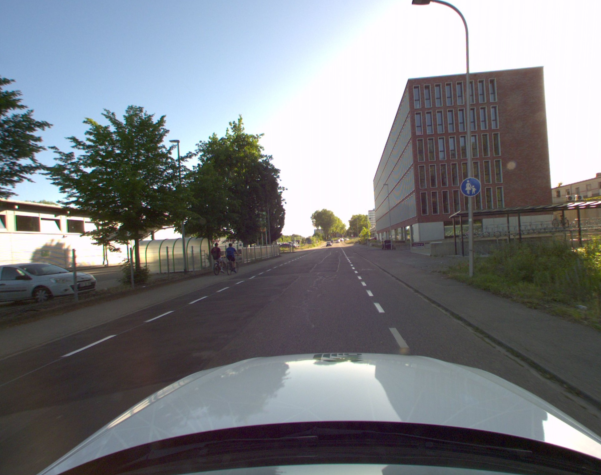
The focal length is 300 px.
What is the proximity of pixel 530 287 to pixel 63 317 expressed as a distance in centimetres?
1205

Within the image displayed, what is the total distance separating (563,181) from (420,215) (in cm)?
4031

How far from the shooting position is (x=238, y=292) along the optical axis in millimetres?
9876

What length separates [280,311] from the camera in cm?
646

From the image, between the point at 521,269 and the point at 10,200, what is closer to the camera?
the point at 10,200

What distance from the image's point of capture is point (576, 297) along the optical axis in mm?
6433

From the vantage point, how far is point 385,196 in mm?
67552

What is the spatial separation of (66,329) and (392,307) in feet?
23.8

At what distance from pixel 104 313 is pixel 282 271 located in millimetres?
8952

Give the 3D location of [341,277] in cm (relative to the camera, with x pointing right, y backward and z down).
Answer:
(177, -1228, 166)

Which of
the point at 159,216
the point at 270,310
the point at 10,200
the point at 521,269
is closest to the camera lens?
the point at 270,310

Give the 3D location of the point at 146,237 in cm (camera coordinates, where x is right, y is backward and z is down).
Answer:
(-669, -1411, -2)

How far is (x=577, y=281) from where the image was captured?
6.63 m

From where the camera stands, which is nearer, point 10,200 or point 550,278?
point 550,278

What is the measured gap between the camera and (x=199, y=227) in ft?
68.3

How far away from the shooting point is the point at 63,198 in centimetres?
1228

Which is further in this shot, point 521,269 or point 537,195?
point 537,195

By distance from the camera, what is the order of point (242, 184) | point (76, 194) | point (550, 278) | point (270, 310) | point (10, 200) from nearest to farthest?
point (270, 310), point (550, 278), point (10, 200), point (76, 194), point (242, 184)

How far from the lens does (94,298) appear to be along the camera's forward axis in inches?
407

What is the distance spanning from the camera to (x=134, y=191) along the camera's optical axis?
11643mm

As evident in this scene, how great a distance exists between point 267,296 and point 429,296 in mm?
4509

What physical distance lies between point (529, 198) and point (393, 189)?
81.3 feet

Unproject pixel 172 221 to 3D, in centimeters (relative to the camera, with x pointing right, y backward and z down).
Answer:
(-550, -1383, -71)
